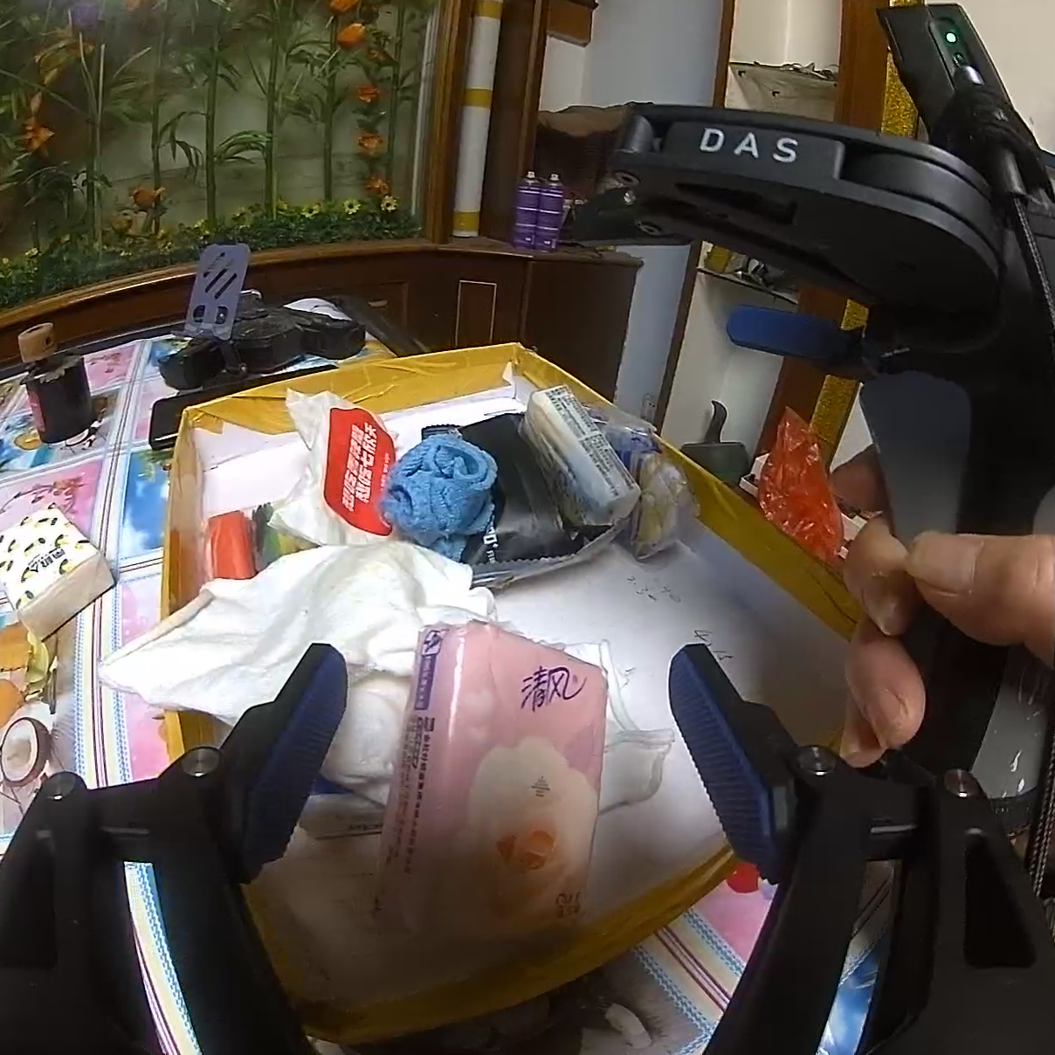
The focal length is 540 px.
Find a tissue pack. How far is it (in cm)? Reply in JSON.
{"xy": [494, 784], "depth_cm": 10.7}
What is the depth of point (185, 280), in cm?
100.9
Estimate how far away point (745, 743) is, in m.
0.079
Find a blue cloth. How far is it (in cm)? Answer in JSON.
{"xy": [436, 500], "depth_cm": 21.0}
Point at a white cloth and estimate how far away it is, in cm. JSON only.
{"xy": [228, 651], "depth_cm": 13.7}
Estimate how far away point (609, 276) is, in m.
1.481
